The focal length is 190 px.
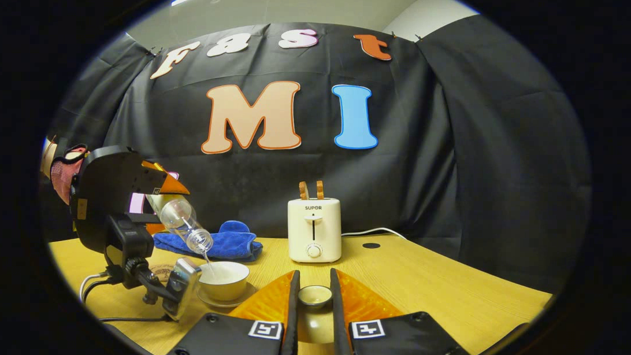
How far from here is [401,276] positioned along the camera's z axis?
30.5 centimetres

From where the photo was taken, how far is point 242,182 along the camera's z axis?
689 millimetres

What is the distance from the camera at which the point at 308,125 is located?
70.0cm

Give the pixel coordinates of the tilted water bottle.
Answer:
[184, 222]

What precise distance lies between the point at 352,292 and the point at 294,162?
0.633 metres

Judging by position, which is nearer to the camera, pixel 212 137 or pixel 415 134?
pixel 212 137

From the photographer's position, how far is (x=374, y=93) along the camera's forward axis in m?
0.723

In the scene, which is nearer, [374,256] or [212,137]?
[374,256]

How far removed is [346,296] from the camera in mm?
91

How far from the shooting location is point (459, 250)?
55.3 centimetres

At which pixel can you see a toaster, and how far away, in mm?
(314, 229), 422 mm

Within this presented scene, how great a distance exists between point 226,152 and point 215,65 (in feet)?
1.830

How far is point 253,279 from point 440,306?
361 mm

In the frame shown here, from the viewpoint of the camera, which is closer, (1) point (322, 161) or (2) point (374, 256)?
(2) point (374, 256)

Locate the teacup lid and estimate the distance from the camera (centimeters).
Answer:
(314,295), 10.4 centimeters

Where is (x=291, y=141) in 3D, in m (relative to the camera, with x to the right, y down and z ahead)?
(-0.092, -0.156, 0.692)

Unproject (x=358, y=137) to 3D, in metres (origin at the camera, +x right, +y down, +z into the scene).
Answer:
(0.171, -0.184, 0.709)

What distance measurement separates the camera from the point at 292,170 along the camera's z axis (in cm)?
70.3

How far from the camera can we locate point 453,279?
0.757 ft

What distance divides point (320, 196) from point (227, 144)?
431 mm
